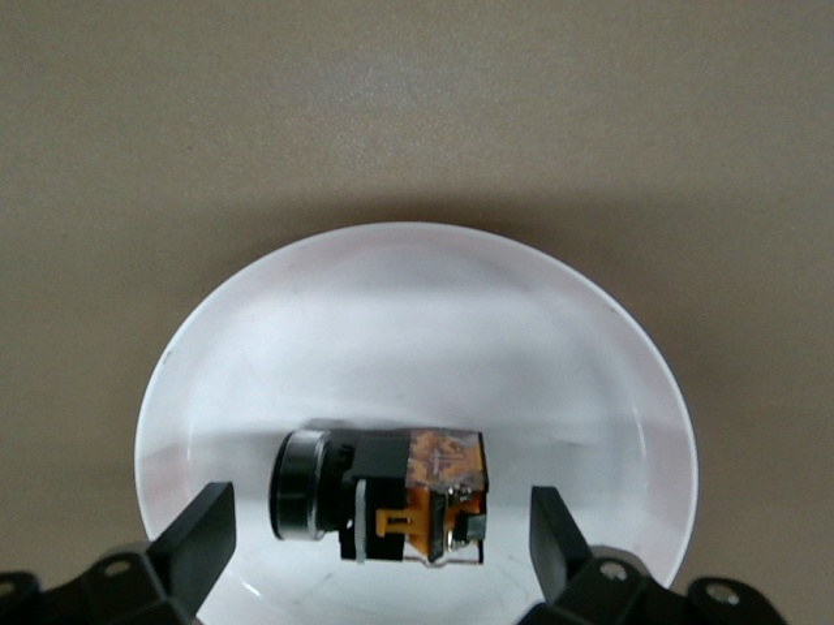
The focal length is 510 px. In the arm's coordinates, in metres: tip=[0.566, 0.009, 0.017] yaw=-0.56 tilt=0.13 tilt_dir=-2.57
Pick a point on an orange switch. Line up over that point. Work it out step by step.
Orange switch: at (386, 501)
Going straight down, the gripper lands at: (387, 498)
Gap right in the image: about 0.001 m
Gap up in the image: about 0.008 m
Image right, in the arm's axes = (cos(yaw), sin(yaw)) = (cos(-0.56), sin(-0.56)) = (0.847, -0.531)
Image up, in the arm's axes = (-sin(yaw), cos(yaw)) = (0.531, 0.847)
Move = gap right * image right + gap up * image up = 0.001 * (0.847, -0.531) + 0.008 * (0.531, 0.847) = (0.005, 0.006) m
New position = tip + move = (0.566, 0.009) + (0.005, 0.006) = (0.571, 0.015) m
Length of the move = sqrt(0.005^2 + 0.006^2) = 0.008 m
Lined up to begin with (within 0.02 m)? 0.008 < 0.02, so yes
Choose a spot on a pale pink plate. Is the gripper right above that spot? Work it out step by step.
Pale pink plate: at (417, 313)
Going straight down, the gripper lands at: (387, 498)
Gap right in the image: about 0.010 m
Gap up in the image: about 0.058 m
Image right, in the arm's axes = (cos(yaw), sin(yaw)) = (cos(-0.56), sin(-0.56)) = (0.847, -0.531)
Image up, in the arm's axes = (-sin(yaw), cos(yaw)) = (0.531, 0.847)
Move = gap right * image right + gap up * image up = 0.010 * (0.847, -0.531) + 0.058 * (0.531, 0.847) = (0.039, 0.044) m
New position = tip + move = (0.566, 0.009) + (0.039, 0.044) = (0.605, 0.053) m
Length of the move = sqrt(0.039^2 + 0.044^2) = 0.059 m
Lined up (within 0.02 m)? 0.059 >= 0.02, so no
